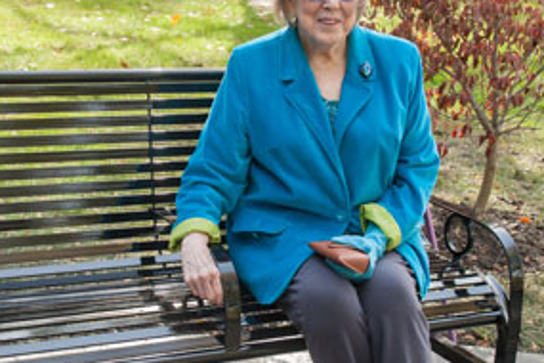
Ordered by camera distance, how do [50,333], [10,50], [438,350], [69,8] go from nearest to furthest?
[50,333] → [438,350] → [10,50] → [69,8]

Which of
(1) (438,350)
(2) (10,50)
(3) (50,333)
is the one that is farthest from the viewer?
(2) (10,50)

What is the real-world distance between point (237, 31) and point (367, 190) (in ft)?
23.7

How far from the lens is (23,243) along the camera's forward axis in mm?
3529

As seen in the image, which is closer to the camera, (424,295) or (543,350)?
(424,295)

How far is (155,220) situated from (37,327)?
2.82ft

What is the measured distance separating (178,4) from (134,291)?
8.71m

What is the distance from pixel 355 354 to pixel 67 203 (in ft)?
4.00

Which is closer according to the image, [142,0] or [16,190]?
[16,190]

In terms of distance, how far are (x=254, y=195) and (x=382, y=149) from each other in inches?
17.3

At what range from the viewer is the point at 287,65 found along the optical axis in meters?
3.40

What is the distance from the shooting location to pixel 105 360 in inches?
115

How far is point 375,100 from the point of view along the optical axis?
342cm

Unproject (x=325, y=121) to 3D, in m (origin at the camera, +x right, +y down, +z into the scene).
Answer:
(0.17, -0.19, 3.35)

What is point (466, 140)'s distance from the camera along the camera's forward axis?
8.14 metres

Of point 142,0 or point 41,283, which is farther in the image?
point 142,0

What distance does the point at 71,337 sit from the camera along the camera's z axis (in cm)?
306

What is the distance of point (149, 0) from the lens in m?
12.0

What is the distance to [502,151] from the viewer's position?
8005mm

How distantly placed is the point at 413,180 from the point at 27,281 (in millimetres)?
1442

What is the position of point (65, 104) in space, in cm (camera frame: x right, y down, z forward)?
(-73, -27, 365)

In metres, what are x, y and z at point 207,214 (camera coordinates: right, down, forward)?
(-0.21, 0.11, 3.28)

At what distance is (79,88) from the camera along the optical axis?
372 cm
